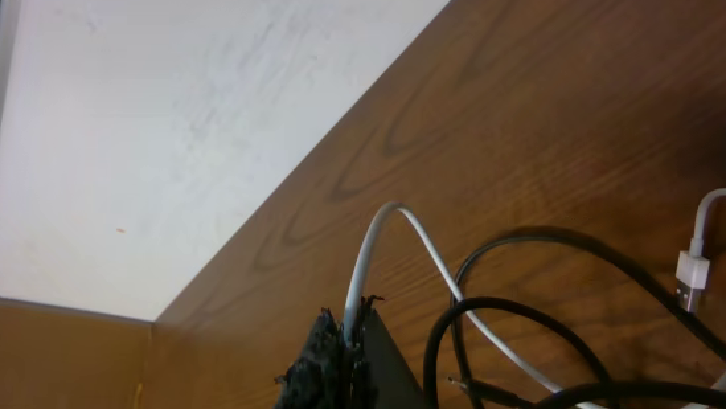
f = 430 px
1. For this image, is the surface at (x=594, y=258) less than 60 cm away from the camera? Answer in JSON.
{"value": true}
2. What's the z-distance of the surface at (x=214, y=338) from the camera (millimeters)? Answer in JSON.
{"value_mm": 656}
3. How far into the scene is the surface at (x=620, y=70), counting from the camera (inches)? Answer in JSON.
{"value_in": 10.8}
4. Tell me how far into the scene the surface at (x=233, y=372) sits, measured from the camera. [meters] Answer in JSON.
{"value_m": 0.569}
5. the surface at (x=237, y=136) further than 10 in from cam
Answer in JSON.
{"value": true}
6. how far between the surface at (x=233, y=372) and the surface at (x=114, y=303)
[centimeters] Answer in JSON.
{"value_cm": 47.4}
